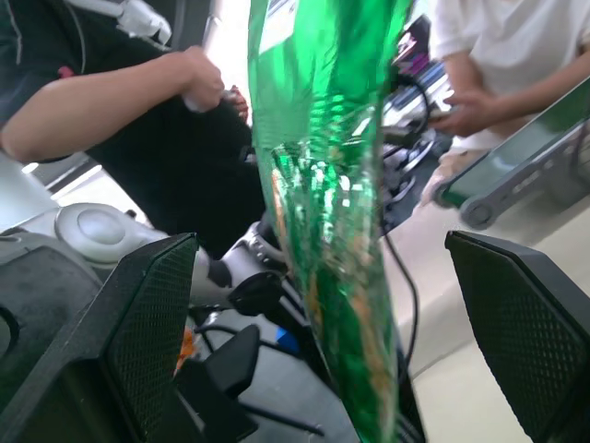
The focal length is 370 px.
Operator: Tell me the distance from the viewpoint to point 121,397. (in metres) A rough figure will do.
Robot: ~0.06 metres
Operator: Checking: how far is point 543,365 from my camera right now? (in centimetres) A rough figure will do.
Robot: ~7 centimetres
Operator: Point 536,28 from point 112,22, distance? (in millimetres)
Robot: ~942 millimetres
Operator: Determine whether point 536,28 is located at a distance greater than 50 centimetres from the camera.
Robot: yes
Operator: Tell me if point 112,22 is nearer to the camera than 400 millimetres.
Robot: no
